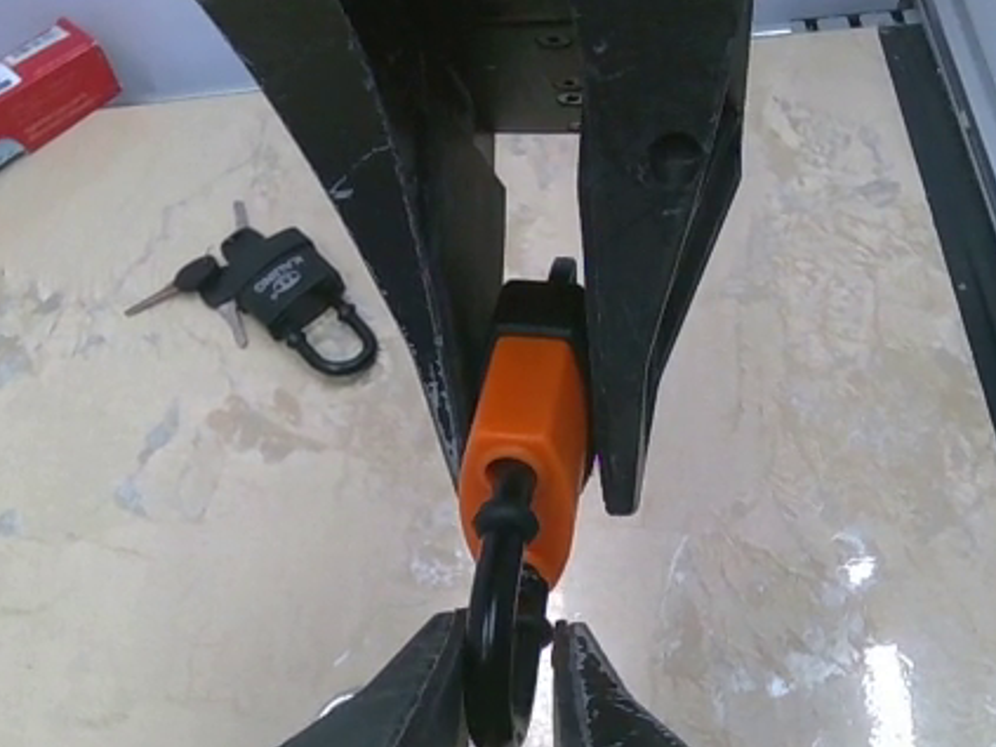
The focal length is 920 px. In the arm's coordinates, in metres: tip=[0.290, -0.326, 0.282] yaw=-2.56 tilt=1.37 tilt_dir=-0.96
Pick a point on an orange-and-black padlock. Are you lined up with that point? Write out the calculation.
Orange-and-black padlock: pixel (523, 477)
Going straight down, the gripper lands at: (510, 642)
Offset right in the image ~ 0.004 m
Offset up in the image ~ 0.022 m
Image right, in the arm's axes = (cos(yaw), sin(yaw)) = (cos(-2.56), sin(-2.56)) = (-0.836, -0.549)
Image up, in the arm's axes = (-sin(yaw), cos(yaw)) = (0.549, -0.836)
Move = offset right * image right + offset up * image up = 0.004 * (-0.836, -0.549) + 0.022 * (0.549, -0.836) = (0.009, -0.021) m
Goal = tip + move = (0.290, -0.326) + (0.009, -0.021) = (0.299, -0.347) m
Length of the move = sqrt(0.009**2 + (-0.021)**2) = 0.023 m
Lined up (within 0.02 m)? 0.023 >= 0.02, so no
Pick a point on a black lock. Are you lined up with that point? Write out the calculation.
Black lock: pixel (276, 276)
Going straight down, the gripper lands at: (510, 642)
Offset right in the image ~ -0.187 m
Offset up in the image ~ 0.316 m
Image right, in the arm's axes = (cos(yaw), sin(yaw)) = (cos(-2.56), sin(-2.56)) = (-0.836, -0.549)
Image up, in the arm's axes = (-sin(yaw), cos(yaw)) = (0.549, -0.836)
Move = offset right * image right + offset up * image up = -0.187 * (-0.836, -0.549) + 0.316 * (0.549, -0.836) = (0.330, -0.162) m
Goal = tip + move = (0.290, -0.326) + (0.330, -0.162) = (0.620, -0.488) m
Length of the move = sqrt(0.330**2 + (-0.162)**2) = 0.368 m
Lined up (within 0.02 m)? 0.368 >= 0.02, so no
